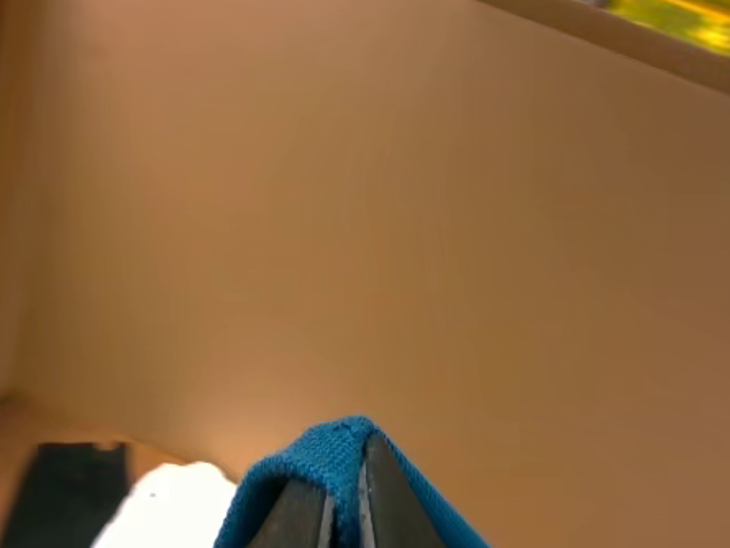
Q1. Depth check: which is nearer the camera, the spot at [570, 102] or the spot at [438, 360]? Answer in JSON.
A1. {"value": "spot at [570, 102]"}

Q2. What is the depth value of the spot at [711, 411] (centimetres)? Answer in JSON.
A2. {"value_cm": 66.1}

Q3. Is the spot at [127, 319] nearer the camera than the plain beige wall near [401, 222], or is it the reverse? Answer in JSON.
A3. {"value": "plain beige wall near [401, 222]"}

